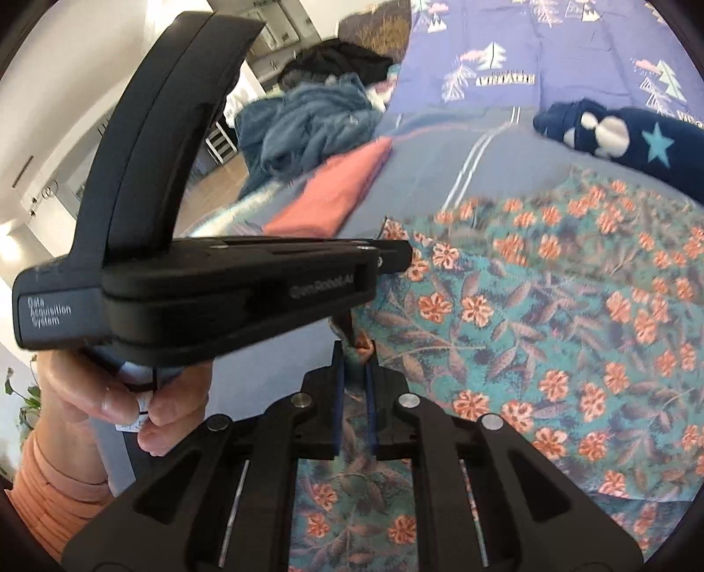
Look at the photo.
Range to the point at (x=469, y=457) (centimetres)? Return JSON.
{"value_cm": 6}
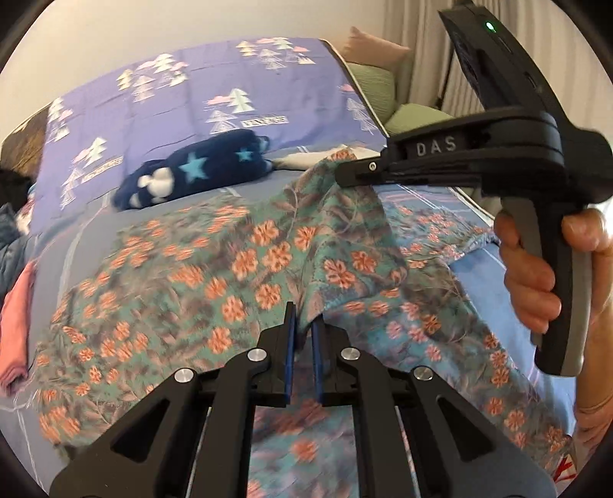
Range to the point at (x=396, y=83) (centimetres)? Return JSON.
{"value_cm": 115}
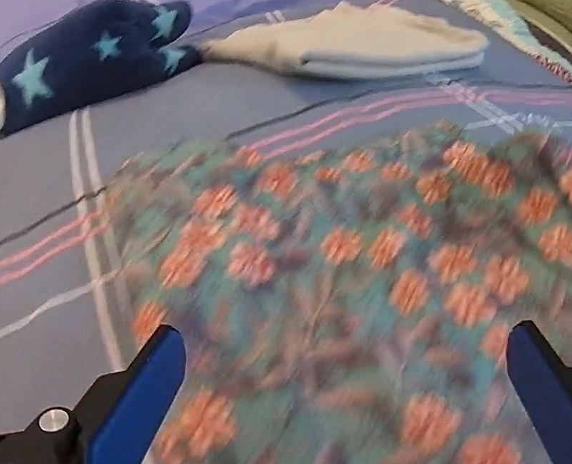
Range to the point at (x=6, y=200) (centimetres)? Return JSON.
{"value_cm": 27}
